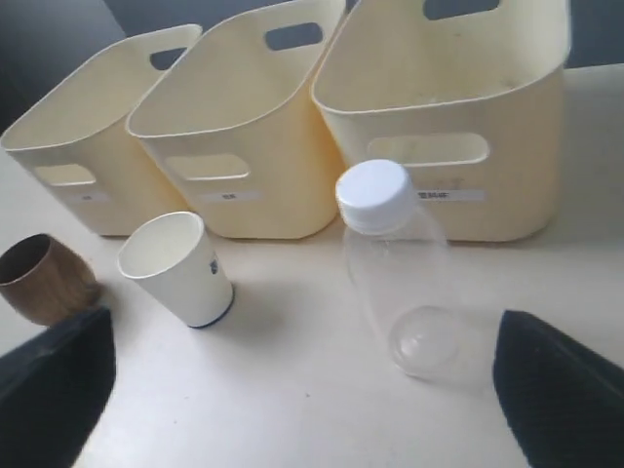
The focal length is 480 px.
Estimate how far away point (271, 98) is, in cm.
61.9
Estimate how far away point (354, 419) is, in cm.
32.1
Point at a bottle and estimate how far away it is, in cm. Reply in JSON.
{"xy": [395, 243], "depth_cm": 25.3}
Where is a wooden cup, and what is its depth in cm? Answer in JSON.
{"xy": [49, 283], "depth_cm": 44.5}
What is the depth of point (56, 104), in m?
0.581
